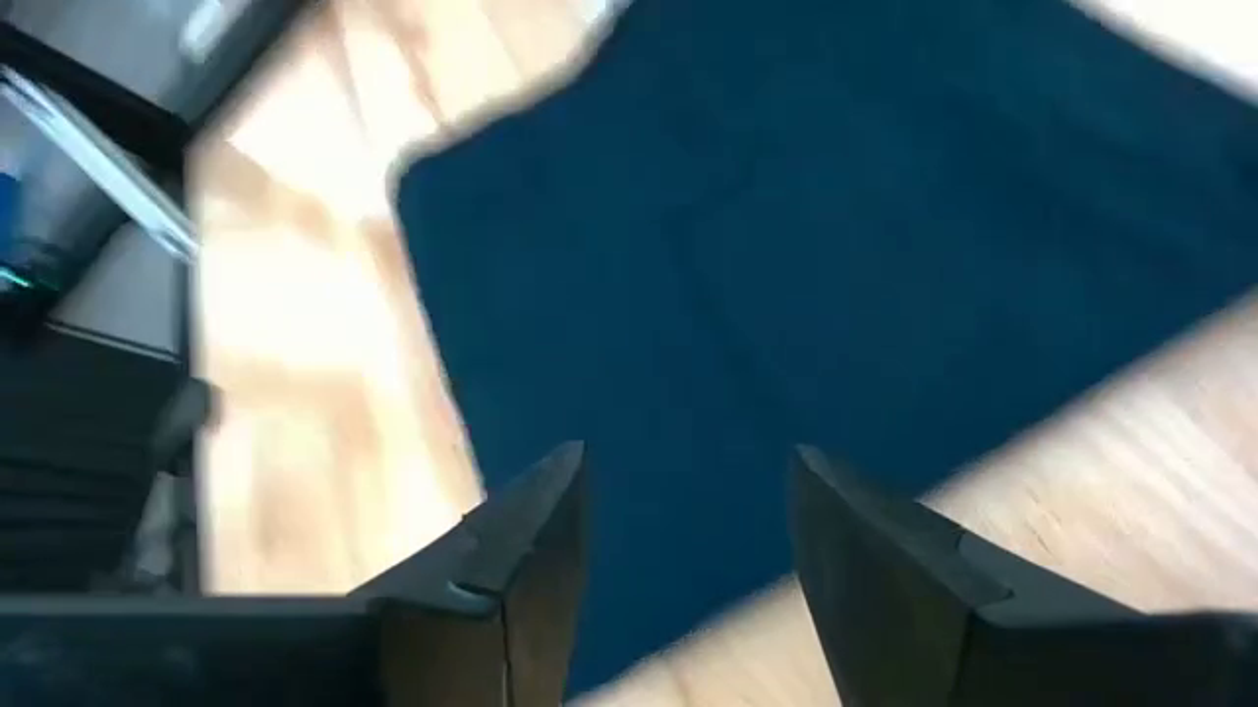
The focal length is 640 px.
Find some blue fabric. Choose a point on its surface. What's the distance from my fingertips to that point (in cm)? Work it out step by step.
Where the fingertips would meet: pixel (695, 464), depth ≈ 10.9 cm
Blue fabric: pixel (854, 217), depth ≈ 19.2 cm
Forward = object depth - fingertip depth = 19.2 - 10.9 = 8.3 cm
Right of the fingertips ≈ 5.6 cm
Down from the fingertips ≈ -6.0 cm
Distance = √(forward² + right² + down²) = √(8.3² + 5.6² + (-6.0)²) = 11.7 cm
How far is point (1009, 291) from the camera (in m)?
0.16
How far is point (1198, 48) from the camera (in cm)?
15.7
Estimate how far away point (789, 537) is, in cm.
17.5
